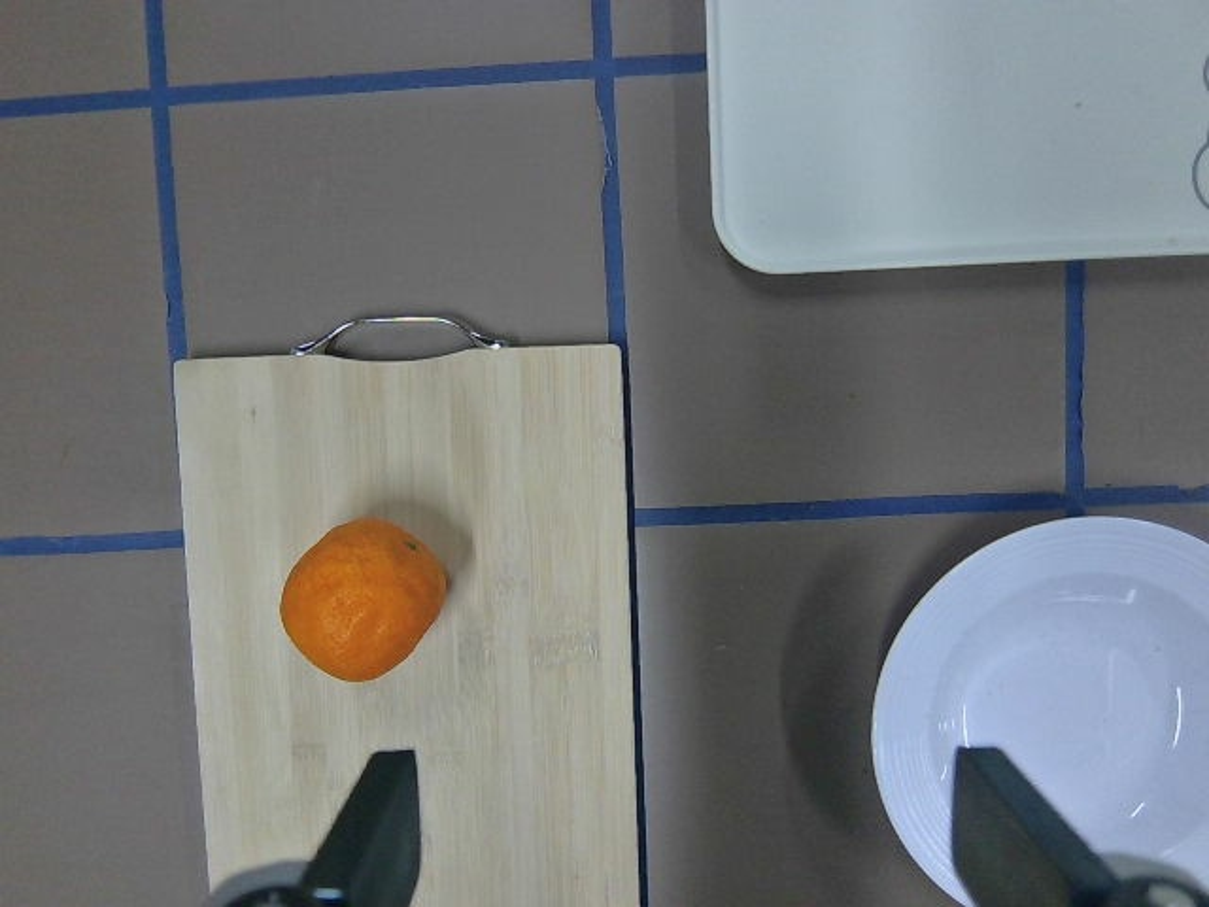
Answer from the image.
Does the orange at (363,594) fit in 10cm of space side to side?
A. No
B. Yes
B
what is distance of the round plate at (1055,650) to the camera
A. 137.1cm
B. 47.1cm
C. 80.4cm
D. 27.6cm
B
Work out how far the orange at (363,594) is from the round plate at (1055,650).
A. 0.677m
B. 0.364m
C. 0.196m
B
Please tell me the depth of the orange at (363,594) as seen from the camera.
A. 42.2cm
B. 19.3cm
A
